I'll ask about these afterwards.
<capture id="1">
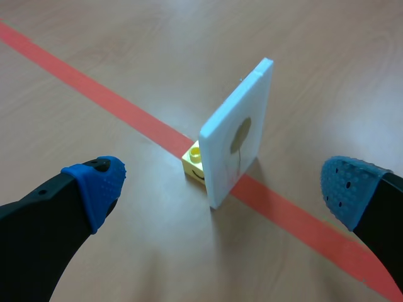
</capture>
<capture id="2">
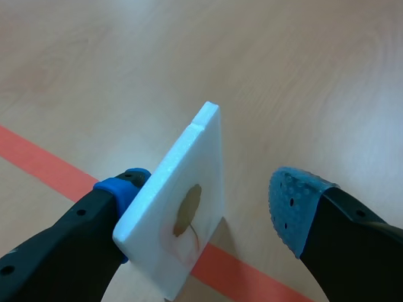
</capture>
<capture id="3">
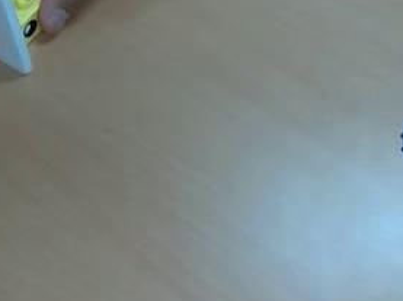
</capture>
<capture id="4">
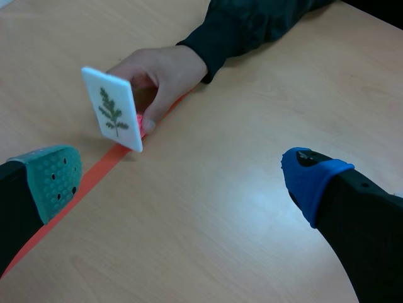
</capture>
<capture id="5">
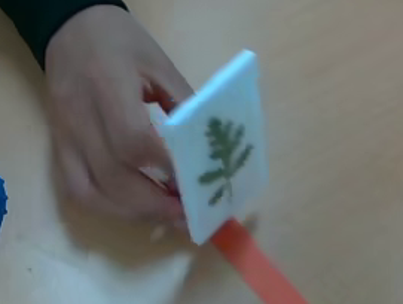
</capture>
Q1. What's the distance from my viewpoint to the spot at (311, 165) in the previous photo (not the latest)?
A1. 0.091 m or so.

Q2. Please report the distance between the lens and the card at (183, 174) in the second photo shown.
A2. 0.097 m, roughly.

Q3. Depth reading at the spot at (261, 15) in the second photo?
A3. 0.279 m from the camera.

